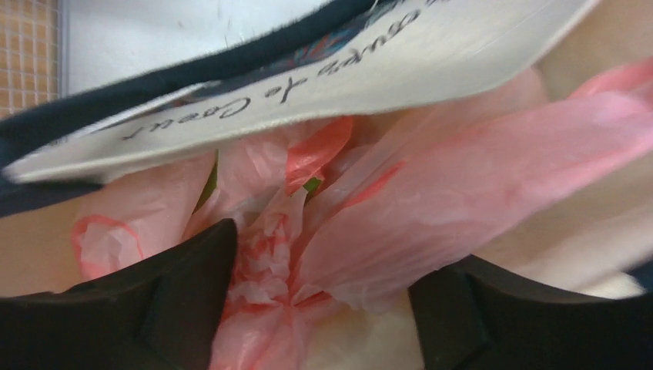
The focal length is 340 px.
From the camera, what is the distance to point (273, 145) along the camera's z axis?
0.417ft

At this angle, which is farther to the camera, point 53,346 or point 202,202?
point 202,202

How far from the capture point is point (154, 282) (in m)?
0.078

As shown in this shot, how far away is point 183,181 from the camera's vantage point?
0.123 meters

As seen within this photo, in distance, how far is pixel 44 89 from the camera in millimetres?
273

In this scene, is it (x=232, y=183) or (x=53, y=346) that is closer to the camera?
(x=53, y=346)

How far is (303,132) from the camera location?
0.127 meters

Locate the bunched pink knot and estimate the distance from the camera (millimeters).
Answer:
[266, 269], 121 millimeters

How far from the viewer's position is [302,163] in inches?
4.93

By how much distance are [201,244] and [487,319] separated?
0.277 ft

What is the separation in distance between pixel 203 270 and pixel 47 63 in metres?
0.277

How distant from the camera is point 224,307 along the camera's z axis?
0.423 ft

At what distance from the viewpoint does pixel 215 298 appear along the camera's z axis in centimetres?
12.0

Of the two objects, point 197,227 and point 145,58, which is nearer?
point 197,227

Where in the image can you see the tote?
(370, 70)

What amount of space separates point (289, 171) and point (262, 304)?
49 millimetres

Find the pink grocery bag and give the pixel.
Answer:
(477, 169)

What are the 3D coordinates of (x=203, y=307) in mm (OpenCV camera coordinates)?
(-39, 40, 108)

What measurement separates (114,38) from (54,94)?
0.224 ft

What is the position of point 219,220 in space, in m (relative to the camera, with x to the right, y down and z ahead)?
(-0.041, 0.014, 0.131)
